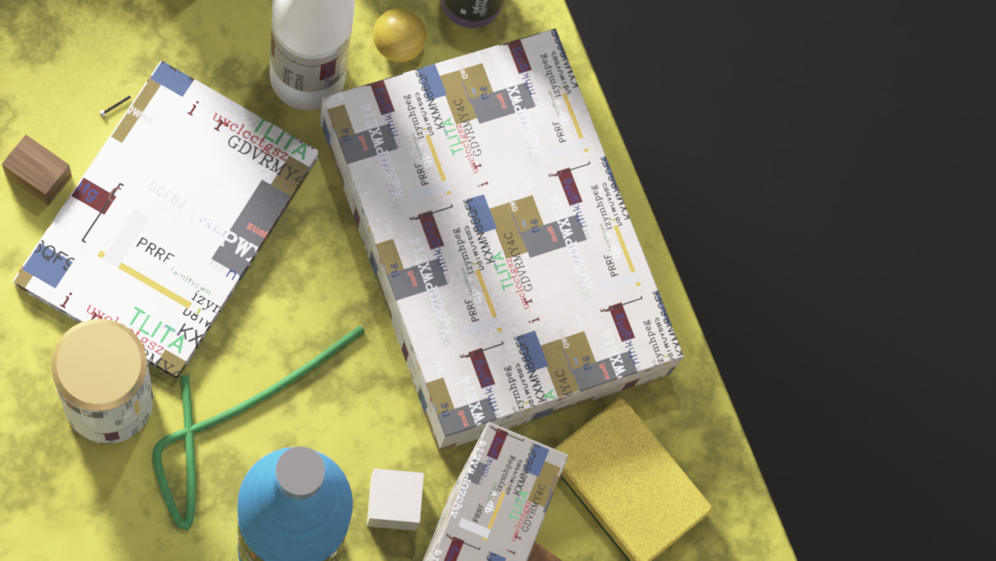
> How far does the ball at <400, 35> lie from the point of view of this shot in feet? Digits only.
5.5
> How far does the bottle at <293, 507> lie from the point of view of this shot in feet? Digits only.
4.4
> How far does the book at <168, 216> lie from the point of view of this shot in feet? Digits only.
5.4
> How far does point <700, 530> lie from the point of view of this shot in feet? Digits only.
5.4
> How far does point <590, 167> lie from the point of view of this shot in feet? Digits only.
5.4
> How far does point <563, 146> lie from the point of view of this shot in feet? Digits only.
5.4
